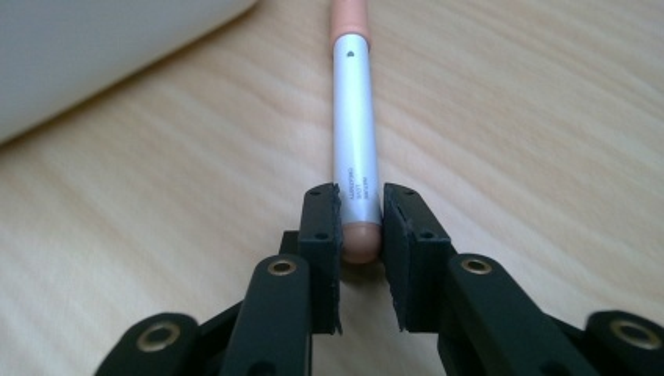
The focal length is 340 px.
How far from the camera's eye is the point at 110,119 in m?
0.126

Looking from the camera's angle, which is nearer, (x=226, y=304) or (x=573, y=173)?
(x=226, y=304)

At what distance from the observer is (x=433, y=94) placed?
0.477 ft

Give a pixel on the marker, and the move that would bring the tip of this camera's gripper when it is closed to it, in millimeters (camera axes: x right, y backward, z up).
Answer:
(354, 124), offset (-2, 7, 26)

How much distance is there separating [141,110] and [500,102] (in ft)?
0.482

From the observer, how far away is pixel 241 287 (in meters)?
0.104

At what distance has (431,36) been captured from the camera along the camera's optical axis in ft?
0.532

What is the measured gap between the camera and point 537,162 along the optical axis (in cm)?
13.4

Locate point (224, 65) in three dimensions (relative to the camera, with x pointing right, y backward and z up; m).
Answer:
(-0.045, -0.143, 0.052)

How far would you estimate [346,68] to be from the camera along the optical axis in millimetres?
121

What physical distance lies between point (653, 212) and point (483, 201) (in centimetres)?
6.7

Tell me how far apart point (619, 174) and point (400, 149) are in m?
0.089

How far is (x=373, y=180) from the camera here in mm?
98

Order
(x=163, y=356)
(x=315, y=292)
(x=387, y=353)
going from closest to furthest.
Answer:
(x=163, y=356) < (x=315, y=292) < (x=387, y=353)

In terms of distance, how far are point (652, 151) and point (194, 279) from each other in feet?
0.610

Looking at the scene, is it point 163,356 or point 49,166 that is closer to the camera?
point 163,356

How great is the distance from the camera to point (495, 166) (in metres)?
0.132

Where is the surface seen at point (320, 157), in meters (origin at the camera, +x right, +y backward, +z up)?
(-0.004, -0.127, 0.011)
